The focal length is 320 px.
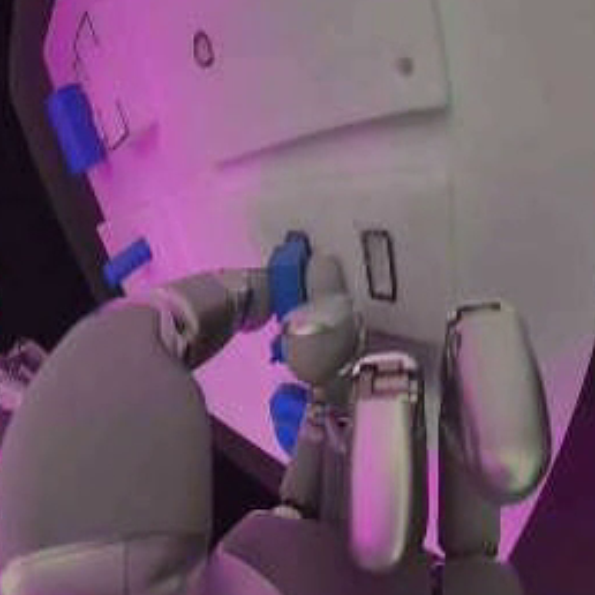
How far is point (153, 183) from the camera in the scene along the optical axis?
0.659 ft

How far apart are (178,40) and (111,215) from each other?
0.707 feet

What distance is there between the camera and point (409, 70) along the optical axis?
0.08m

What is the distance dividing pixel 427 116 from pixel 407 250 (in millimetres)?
37

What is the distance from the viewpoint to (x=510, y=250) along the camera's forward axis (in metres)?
0.09

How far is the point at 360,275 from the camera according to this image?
0.404 ft

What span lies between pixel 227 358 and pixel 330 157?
0.18 metres

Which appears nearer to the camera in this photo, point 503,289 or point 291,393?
point 503,289

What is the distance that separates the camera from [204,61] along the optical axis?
0.390 ft

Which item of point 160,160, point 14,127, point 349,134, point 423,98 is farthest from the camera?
point 14,127

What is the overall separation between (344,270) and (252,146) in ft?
0.19

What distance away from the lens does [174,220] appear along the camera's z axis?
20.1cm

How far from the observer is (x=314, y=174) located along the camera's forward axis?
12.1 cm

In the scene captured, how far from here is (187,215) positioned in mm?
190

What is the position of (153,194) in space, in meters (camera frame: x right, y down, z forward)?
(-0.104, -0.062, 0.207)

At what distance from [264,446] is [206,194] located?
22.3 centimetres

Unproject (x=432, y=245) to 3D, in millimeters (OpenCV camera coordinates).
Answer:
(45, -14, 99)

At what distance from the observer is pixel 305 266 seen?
129 millimetres

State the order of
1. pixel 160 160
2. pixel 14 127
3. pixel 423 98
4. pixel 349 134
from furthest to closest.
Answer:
pixel 14 127 > pixel 160 160 > pixel 349 134 > pixel 423 98

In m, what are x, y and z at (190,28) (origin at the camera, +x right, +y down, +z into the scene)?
(-0.045, -0.097, 0.115)

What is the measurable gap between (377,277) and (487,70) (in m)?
0.07

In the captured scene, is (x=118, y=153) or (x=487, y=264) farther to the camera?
(x=118, y=153)

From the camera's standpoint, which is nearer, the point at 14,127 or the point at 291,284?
the point at 291,284
